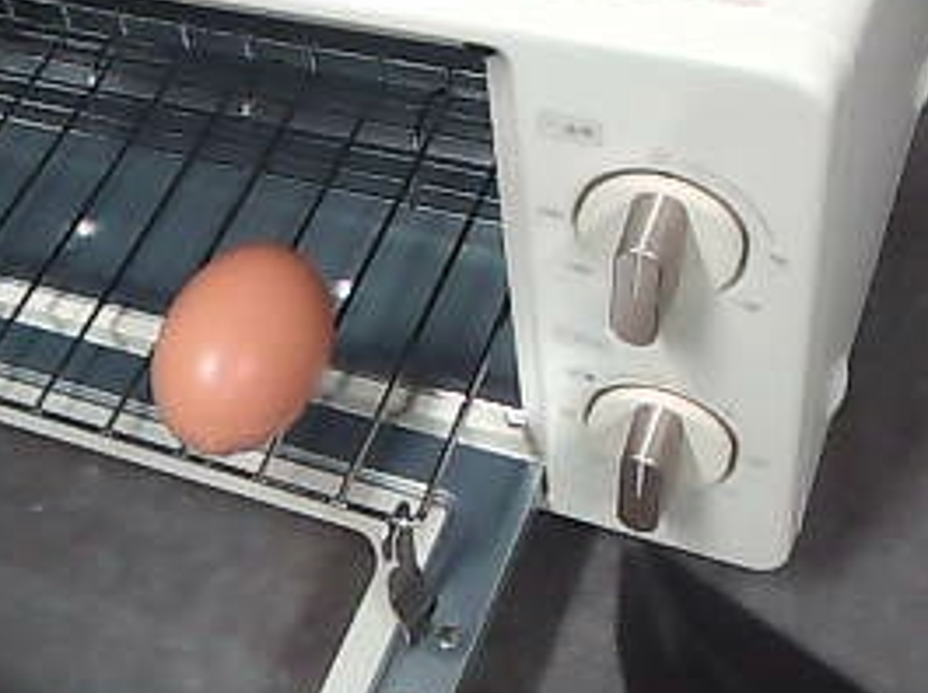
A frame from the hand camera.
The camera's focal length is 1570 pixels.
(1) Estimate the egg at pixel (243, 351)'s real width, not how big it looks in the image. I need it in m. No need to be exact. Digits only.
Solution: 0.05
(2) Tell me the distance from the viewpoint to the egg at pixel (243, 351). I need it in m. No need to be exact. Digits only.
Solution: 0.40
